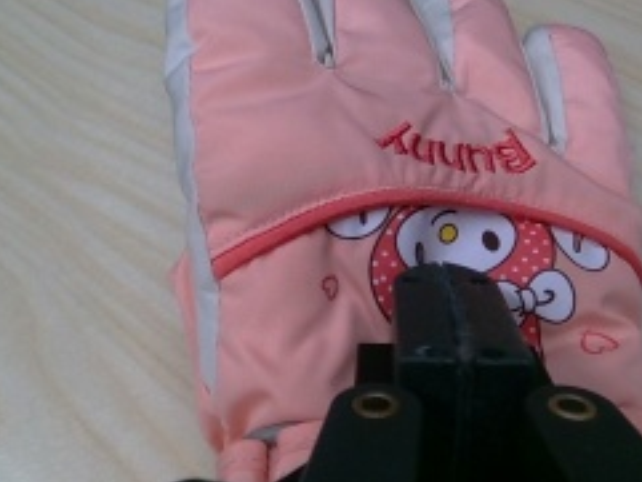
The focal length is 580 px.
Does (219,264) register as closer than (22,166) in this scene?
Yes

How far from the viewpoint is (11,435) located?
0.450ft

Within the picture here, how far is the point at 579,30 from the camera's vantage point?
148 millimetres

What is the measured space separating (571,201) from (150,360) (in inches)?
4.01

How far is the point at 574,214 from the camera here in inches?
4.17

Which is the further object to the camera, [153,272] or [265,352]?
[153,272]

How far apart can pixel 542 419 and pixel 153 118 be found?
0.14m

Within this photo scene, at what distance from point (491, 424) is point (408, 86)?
7.5 centimetres

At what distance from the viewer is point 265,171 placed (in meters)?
0.10

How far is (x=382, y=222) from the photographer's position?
0.10 meters

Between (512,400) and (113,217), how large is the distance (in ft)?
0.40

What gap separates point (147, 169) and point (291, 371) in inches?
3.75

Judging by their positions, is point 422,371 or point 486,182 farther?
point 486,182

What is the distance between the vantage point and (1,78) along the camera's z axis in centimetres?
18.8

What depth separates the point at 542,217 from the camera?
4.12 inches

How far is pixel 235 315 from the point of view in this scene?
9.6 cm

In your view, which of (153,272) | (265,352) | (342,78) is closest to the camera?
(265,352)

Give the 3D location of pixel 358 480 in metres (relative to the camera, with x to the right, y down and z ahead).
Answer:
(0.004, 0.025, 0.058)

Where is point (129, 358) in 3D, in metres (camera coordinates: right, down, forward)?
(-0.046, 0.028, 0.143)

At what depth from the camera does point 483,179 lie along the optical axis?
0.11 meters

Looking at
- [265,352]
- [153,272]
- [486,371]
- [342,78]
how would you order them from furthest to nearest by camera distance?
[153,272], [342,78], [265,352], [486,371]

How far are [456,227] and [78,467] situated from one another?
0.10 m

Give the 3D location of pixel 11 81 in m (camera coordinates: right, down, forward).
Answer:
(-0.093, -0.048, 0.188)
